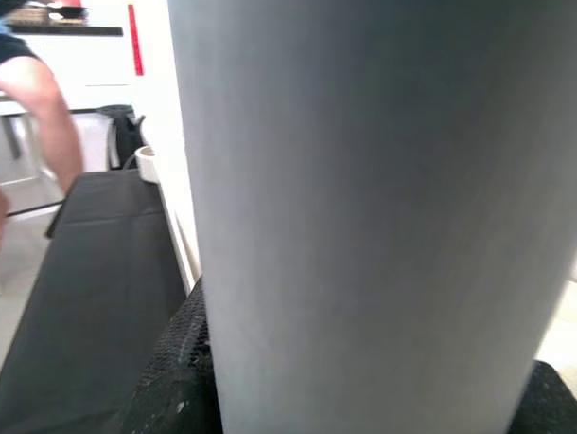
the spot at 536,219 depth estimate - 2.0in
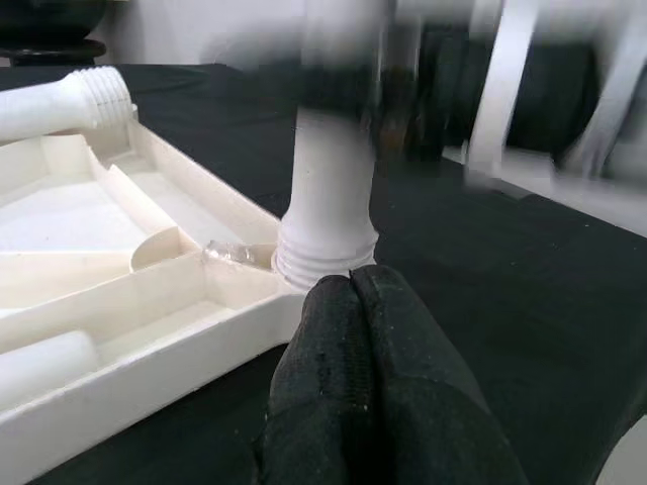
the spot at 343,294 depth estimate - 3.1in
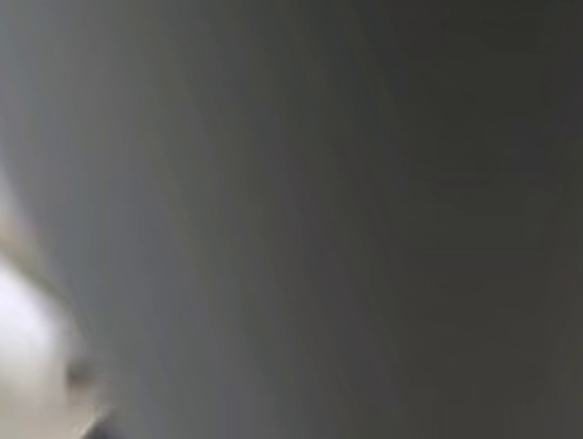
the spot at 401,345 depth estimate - 2.1in
